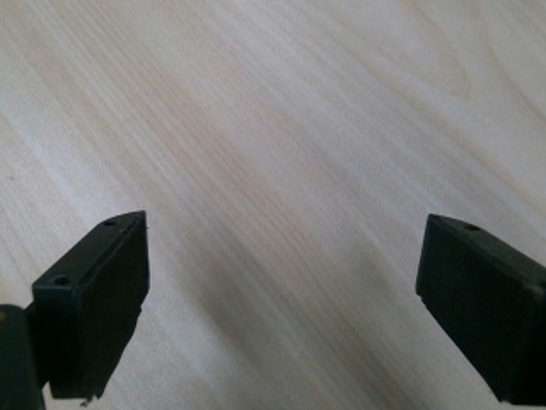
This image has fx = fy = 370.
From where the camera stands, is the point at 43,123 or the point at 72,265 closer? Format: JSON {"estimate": "point at 72,265"}
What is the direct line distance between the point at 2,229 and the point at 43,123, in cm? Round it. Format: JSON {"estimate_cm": 4}
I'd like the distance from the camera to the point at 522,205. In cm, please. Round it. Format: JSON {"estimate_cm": 13}
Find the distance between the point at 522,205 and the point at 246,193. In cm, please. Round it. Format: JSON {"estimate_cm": 9}
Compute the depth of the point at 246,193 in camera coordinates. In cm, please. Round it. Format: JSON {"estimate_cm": 13}
